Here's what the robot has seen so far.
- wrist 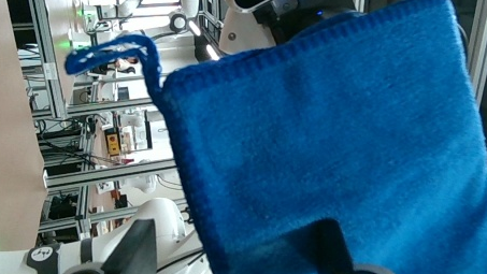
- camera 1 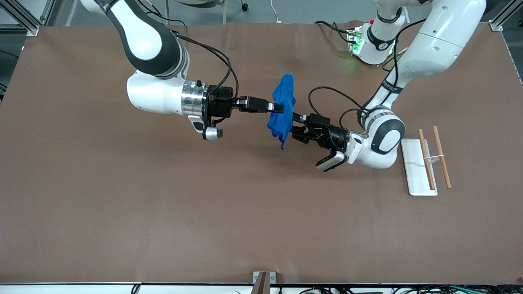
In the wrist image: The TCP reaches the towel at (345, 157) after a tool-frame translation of 4 centimeters right, 4 centimeters up and 1 centimeter back.
